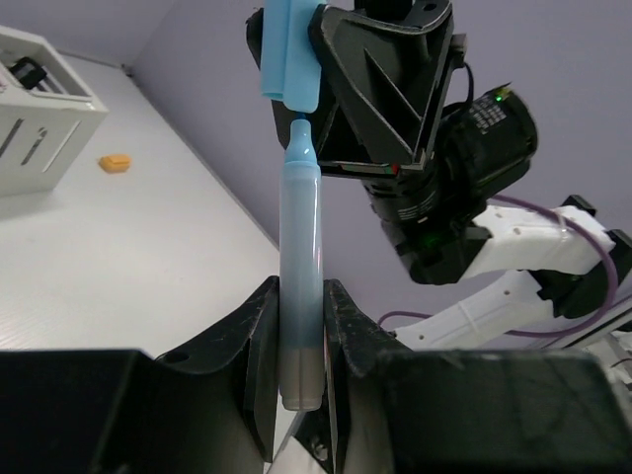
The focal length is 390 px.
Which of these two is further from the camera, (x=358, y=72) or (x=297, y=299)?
(x=358, y=72)

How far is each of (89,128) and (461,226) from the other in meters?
0.38

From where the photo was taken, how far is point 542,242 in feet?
1.22

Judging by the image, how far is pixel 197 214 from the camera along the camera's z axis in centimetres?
64.5

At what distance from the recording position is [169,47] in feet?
2.67

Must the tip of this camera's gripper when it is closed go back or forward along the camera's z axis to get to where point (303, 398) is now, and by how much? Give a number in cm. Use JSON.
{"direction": "back", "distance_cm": 10.1}

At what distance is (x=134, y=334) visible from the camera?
1.326ft

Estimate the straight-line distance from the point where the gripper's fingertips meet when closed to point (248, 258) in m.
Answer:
0.54

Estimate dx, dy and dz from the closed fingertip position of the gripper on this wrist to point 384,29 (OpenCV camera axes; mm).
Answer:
(34, -106, 13)

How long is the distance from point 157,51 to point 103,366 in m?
0.95

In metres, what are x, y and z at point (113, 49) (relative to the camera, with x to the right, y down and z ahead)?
(-0.416, -0.389, 0.772)

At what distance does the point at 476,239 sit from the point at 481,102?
0.11 m

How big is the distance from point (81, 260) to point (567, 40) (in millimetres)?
767

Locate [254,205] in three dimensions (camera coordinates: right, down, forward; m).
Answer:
(-0.140, -0.079, 0.837)

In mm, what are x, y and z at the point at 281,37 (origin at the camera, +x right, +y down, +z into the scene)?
(-13, -70, 130)

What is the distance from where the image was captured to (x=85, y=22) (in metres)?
0.68

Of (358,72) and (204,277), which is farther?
(204,277)

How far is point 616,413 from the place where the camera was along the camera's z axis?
0.105 ft

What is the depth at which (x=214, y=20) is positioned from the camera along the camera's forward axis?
0.78m

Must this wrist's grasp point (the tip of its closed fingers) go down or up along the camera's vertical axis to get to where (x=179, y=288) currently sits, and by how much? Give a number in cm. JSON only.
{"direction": "down", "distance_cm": 4.4}

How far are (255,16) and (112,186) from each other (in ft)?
1.55

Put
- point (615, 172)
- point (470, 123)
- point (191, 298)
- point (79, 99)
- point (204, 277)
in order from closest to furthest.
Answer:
point (470, 123)
point (79, 99)
point (191, 298)
point (204, 277)
point (615, 172)

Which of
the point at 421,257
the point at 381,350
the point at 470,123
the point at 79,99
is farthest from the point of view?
the point at 79,99

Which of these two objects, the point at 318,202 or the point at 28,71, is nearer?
the point at 318,202

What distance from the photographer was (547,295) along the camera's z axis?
44.5 centimetres

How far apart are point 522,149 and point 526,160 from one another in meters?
0.02

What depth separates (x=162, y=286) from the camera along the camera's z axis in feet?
1.57
